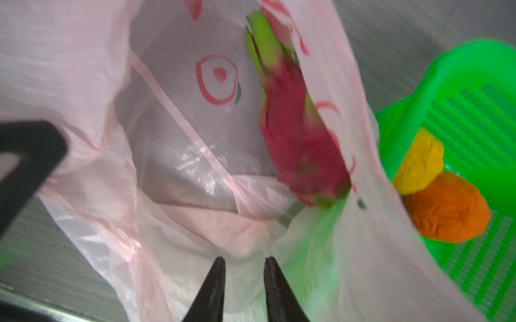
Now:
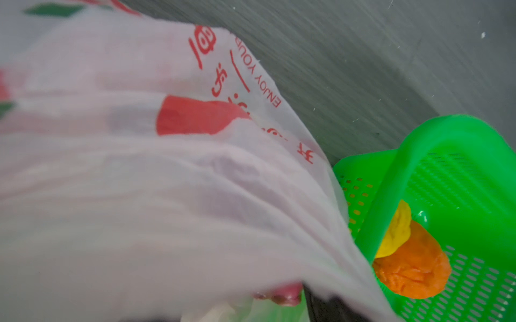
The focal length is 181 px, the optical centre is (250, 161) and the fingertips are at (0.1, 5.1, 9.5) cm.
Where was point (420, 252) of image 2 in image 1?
[455, 192]
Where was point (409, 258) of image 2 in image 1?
[444, 195]
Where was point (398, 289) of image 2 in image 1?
[432, 232]
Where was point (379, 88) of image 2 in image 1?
[411, 52]
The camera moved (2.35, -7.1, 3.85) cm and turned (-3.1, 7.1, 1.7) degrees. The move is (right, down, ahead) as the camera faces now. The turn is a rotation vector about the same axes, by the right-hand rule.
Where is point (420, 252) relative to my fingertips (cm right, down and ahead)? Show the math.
Same point in image 1: (455, 192)
Lens distortion: small
Corrected for the turn = (455, 192) rotated by (3.1, -7.1, -1.7) degrees = (409, 174)
Disparity in y = 174 - 252 = -78 px
Pixels from centre = 174 - 161 = 13 px
Depth = (focal length × move down - pixels from centre × move ahead) / disparity = (181 × (-7.1) - 13 × 3.85) / (-78) = (-1285.1 - 50.05) / (-78) = -1335.15 / (-78) = 17.1 cm
Right of the camera ≈ 16.1 cm
Down from the camera ≈ 8.1 cm
From the fingertips = (right, down, depth) - fingertips = (16.1, 8.1, 17.1) - (0.1, 5.1, 9.5) = (16.0, 3.0, 7.6) cm
Between the fingers? no
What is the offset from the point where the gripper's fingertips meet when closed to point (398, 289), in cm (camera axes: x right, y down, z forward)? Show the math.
Same point in image 1: (432, 232)
Lens distortion: small
Corrected for the turn = (432, 232) rotated by (3.1, -7.1, -1.7) degrees = (391, 210)
Disparity in y = 210 - 289 = -79 px
Pixels from centre = 210 - 161 = 49 px
Depth = (focal length × move down - pixels from centre × move ahead) / disparity = (181 × (-7.1) - 49 × 3.85) / (-79) = (-1285.1 - 188.65) / (-79) = -1473.75 / (-79) = 18.7 cm
Right of the camera ≈ 15.4 cm
Down from the camera ≈ 12.4 cm
From the fingertips = (right, down, depth) - fingertips = (15.4, 12.4, 18.7) - (0.1, 5.1, 9.5) = (15.3, 7.3, 9.2) cm
Between the fingers? no
